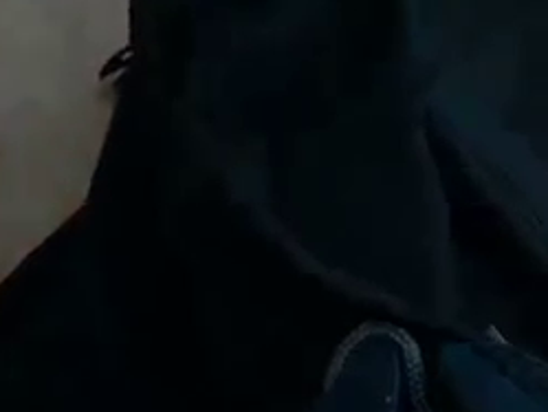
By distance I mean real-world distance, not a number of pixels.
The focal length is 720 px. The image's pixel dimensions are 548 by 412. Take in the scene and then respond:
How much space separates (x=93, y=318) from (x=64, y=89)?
0.086 m

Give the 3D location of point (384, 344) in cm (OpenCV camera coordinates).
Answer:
(1.6, 2.0, 10.1)

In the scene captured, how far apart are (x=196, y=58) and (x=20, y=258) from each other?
75 mm

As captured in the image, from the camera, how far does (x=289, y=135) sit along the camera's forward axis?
194 mm

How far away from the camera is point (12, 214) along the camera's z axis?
0.705 ft

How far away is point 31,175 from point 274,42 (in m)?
0.083

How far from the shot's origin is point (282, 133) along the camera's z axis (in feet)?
0.639

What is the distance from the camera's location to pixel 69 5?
0.864ft

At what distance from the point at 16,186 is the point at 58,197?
0.012 meters

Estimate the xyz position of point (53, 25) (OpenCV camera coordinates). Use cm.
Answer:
(-7.4, -6.1, 25.6)

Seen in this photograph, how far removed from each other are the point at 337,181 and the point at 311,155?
0.42 inches

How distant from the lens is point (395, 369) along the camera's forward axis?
0.092m

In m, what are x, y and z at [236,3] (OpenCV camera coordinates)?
(-0.010, -0.057, 0.209)

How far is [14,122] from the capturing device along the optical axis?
0.231 meters

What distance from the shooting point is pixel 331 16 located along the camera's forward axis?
20.7 centimetres

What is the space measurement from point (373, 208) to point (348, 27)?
5.6 cm

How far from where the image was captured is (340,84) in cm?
19.9

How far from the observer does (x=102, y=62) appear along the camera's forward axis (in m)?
0.256
